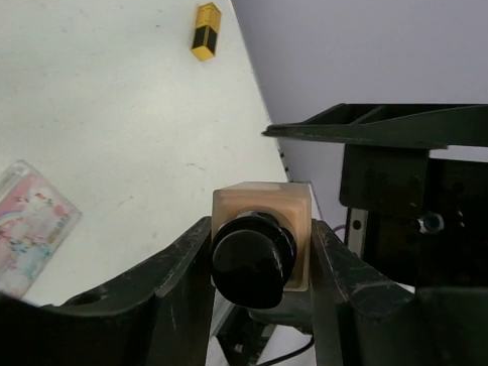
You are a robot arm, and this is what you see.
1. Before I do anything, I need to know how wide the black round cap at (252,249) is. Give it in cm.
2.4 centimeters
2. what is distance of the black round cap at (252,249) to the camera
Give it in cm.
11.0 centimeters
